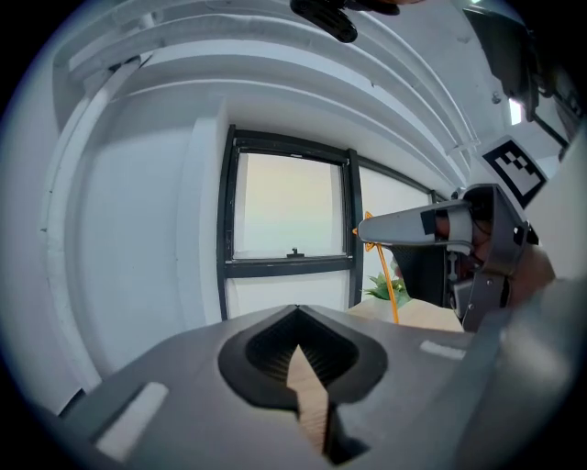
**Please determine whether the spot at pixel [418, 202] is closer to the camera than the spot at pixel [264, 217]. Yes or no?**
No

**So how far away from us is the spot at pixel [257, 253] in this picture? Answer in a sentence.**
In this image, the depth of the spot at pixel [257, 253] is roughly 77.1 cm.

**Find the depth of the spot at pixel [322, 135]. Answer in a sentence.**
From the viewpoint of this photo, the spot at pixel [322, 135] is 78.8 cm away.

